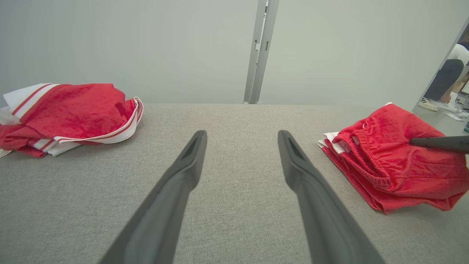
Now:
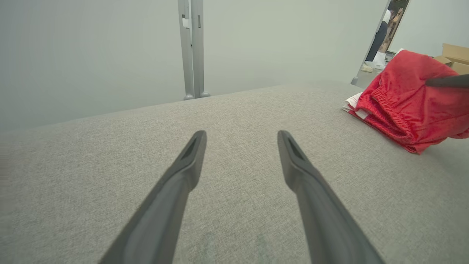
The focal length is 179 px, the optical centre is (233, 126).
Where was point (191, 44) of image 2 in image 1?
[256, 63]
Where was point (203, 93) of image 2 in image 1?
[257, 102]
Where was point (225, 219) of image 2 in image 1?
[273, 172]
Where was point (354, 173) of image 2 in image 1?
hidden
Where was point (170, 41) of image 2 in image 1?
[241, 58]
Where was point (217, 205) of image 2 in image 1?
[269, 164]
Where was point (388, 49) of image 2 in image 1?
[463, 89]
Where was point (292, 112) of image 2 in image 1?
[332, 125]
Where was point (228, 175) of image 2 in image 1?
[277, 152]
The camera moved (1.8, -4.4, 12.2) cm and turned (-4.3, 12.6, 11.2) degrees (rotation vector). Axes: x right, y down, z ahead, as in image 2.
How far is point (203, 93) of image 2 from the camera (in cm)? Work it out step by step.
In image 1: (257, 102)
Lens distortion: small
With the camera's turn undone = (257, 102) rotated by (4.3, -12.6, -11.2) degrees = (211, 88)
Disparity in x = 211 − 203 = 8 px, too small to triangulate
Estimated depth ≈ 70.6 cm
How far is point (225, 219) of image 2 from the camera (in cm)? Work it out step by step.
In image 1: (273, 172)
Lens distortion: small
With the camera's turn undone = (273, 172) rotated by (4.3, -12.6, -11.2) degrees = (239, 152)
Disparity in y = 152 − 219 = -67 px
Pixels from centre = 152 − 126 = 26 px
Depth = (focal length × move down − pixels from centre × move ahead) ÷ disparity = (179 × (-4.4) − 26 × 12.2) ÷ (-67) = (-787.6 − 317.2) ÷ (-67) = -1104.8 ÷ (-67) = 16.5 cm
